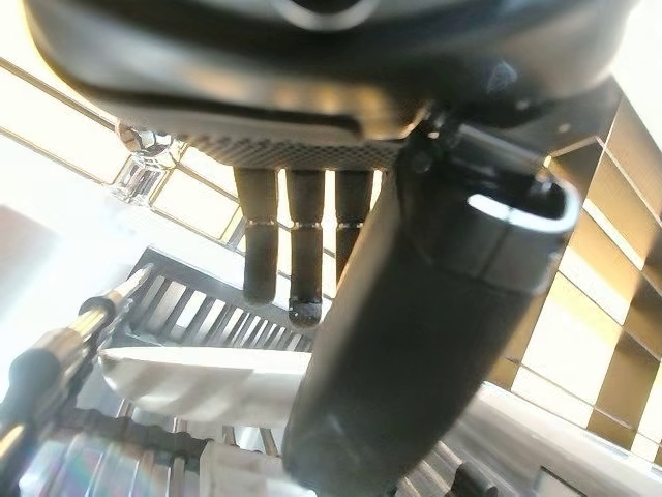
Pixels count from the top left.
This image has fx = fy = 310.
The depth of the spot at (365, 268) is 65 mm.
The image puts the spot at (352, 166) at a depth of 84 mm.
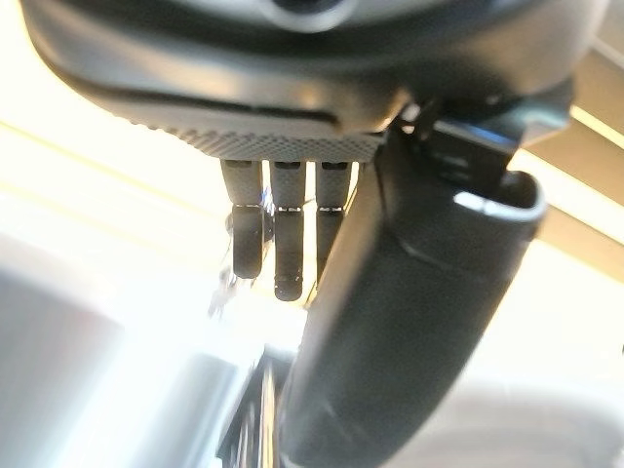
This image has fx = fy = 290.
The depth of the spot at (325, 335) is 66 mm.
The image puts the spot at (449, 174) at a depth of 53 mm.
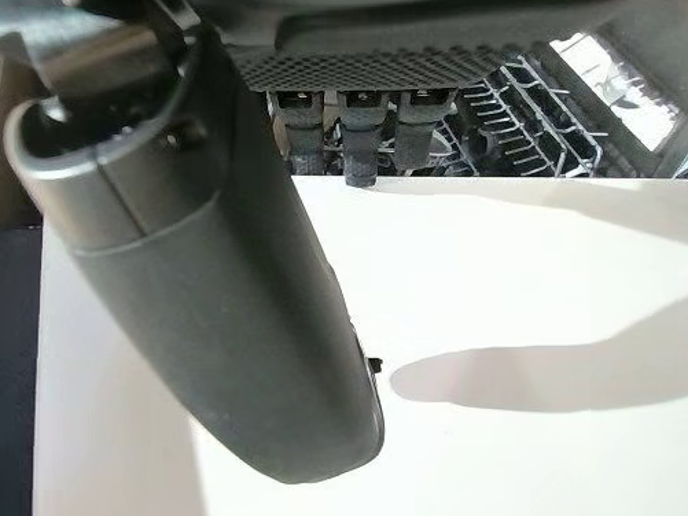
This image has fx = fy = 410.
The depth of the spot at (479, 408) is 153 mm.
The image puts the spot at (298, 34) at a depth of 62 mm.
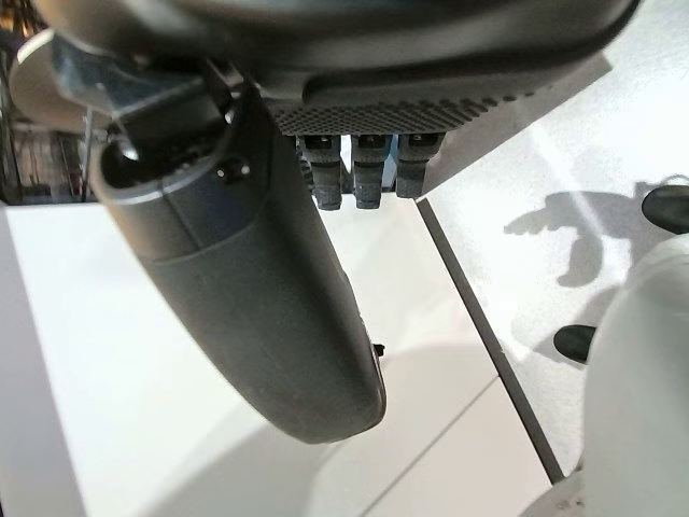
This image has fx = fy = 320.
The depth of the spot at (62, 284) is 316 mm.
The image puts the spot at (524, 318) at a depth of 793 mm.
